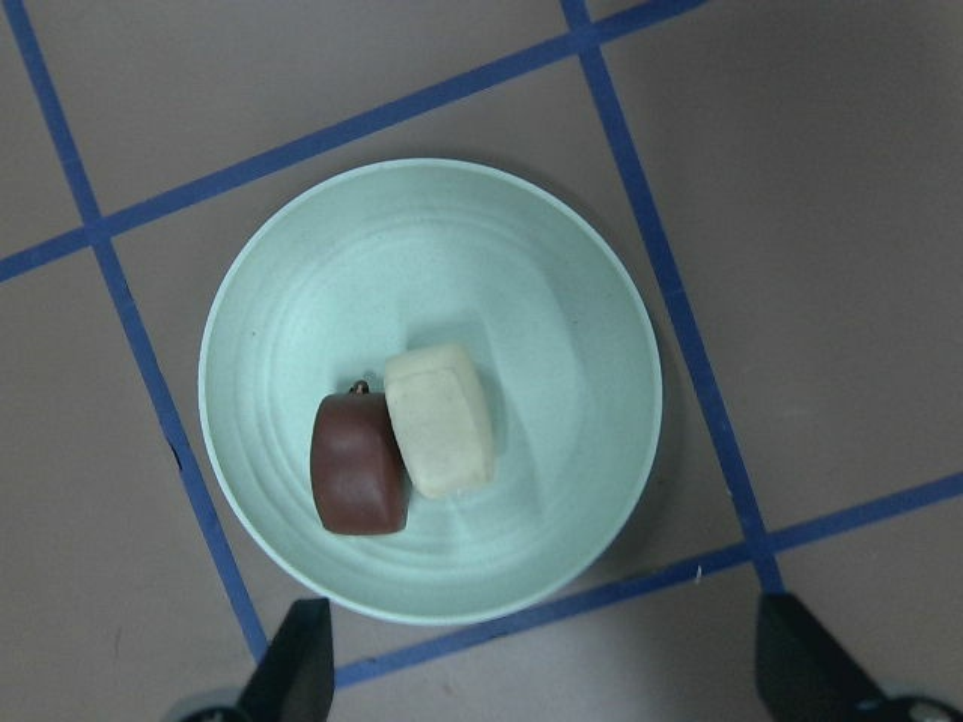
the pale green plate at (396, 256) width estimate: 198 mm
